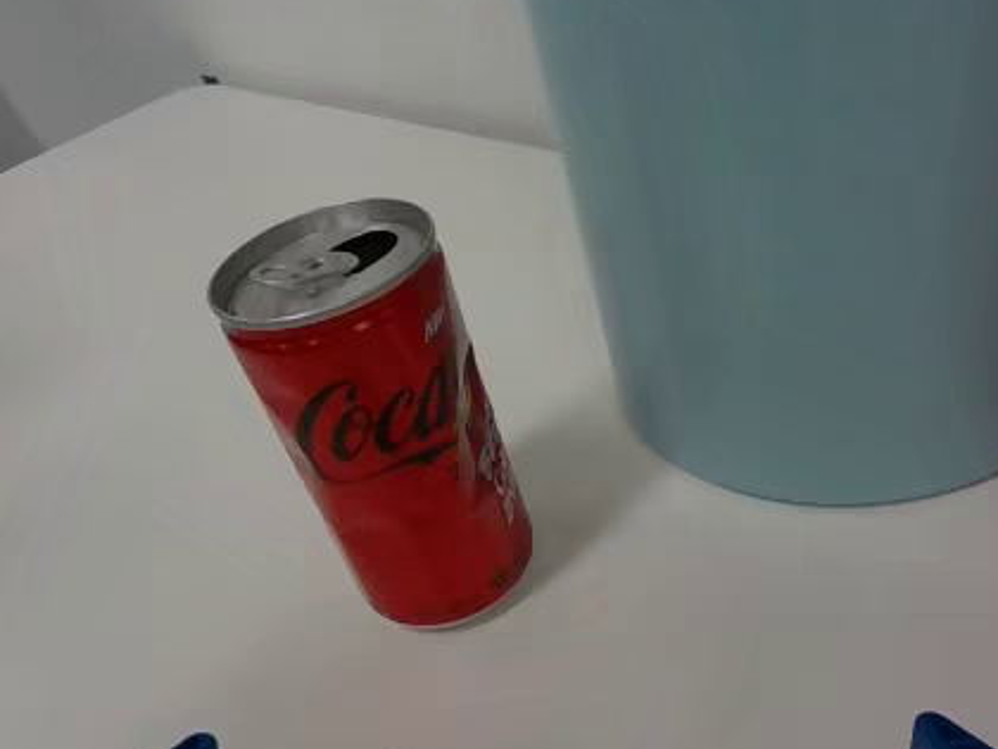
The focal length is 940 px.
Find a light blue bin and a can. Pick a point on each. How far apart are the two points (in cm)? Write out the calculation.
Light blue bin: pixel (835, 101), depth ≈ 18.3 cm
Can: pixel (381, 419), depth ≈ 20.8 cm
Difference in the image plane ≈ 11.2 cm
Depth difference = 20.8 - 18.3 = 2.5 cm
Distance = sqrt(difference in the image plane^2 + depth difference^2) = sqrt(11.2^2 + 2.5^2) = 11.5 cm
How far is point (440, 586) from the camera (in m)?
0.24
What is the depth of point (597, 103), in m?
0.21
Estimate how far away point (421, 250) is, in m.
0.20
